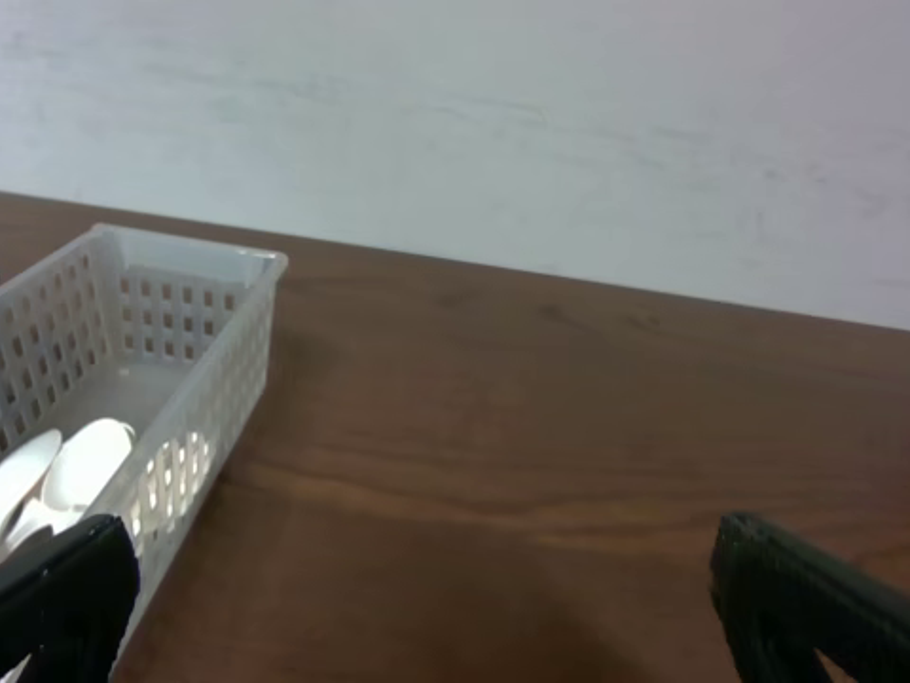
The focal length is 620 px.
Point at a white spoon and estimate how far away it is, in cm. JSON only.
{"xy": [95, 452], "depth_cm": 30.1}
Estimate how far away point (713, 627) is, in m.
0.288
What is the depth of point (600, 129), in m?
0.546
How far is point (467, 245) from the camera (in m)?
0.613
